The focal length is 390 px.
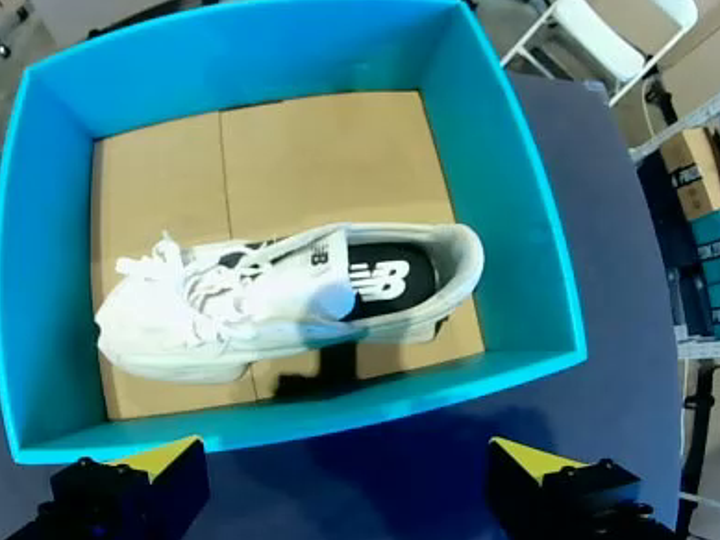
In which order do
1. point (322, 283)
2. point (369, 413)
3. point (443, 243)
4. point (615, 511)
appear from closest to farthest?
1. point (615, 511)
2. point (369, 413)
3. point (322, 283)
4. point (443, 243)

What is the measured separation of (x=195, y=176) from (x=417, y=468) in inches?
13.40

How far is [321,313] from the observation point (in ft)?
0.720

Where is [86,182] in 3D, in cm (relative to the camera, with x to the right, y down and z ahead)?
(-26.9, -9.4, 31.1)

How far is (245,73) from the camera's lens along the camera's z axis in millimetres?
311

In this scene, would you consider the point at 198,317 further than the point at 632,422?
No

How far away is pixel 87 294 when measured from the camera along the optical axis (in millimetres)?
294

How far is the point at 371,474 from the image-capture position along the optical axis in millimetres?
310

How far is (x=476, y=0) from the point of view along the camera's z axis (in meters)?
1.582

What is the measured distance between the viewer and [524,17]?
5.341 ft

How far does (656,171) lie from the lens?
110.9cm

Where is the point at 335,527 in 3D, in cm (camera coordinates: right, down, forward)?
(-2.0, 23.1, 29.4)

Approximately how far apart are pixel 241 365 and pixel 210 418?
0.045 m

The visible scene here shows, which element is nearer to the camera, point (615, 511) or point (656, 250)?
point (615, 511)

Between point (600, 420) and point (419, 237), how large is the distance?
1.019 feet

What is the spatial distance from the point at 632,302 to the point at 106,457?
1.734 ft

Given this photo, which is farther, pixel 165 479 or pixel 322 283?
pixel 322 283

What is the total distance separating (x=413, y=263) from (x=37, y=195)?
305 millimetres

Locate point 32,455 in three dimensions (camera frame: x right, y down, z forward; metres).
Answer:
(-0.195, 0.105, 0.150)

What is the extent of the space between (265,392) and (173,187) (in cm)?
20.8

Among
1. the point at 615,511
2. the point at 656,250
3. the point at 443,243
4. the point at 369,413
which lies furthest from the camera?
the point at 656,250

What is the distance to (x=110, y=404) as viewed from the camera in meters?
0.284

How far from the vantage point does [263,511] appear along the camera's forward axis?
0.288 meters
